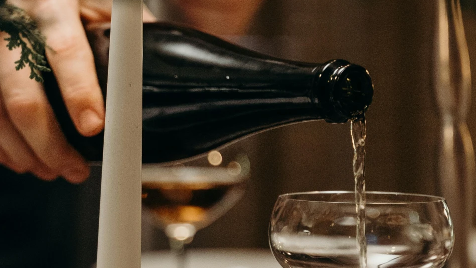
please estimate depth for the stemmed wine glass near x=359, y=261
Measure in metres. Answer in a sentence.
The estimated depth of the stemmed wine glass near x=359, y=261 from the camera is 0.906 m.
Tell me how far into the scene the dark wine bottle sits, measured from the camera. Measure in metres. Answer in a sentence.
The range from the camera to the dark wine bottle is 0.994 m.
